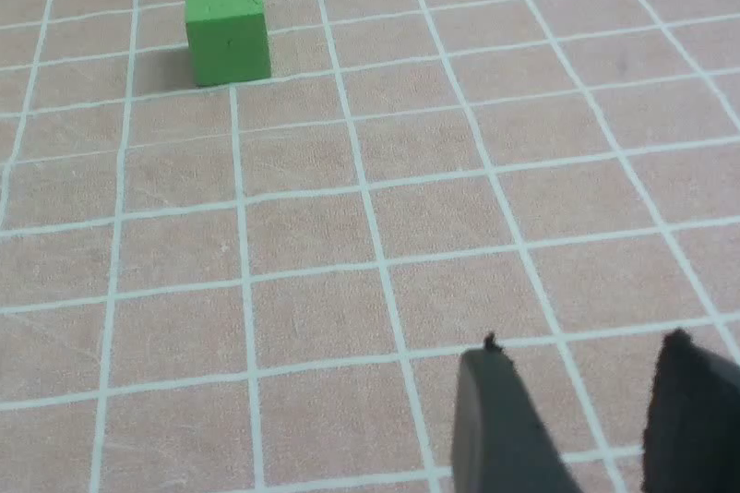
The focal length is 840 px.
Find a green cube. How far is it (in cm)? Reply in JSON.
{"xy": [226, 5], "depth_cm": 37.5}
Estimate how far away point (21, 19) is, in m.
0.458
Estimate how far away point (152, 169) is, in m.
0.354
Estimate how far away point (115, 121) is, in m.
0.381
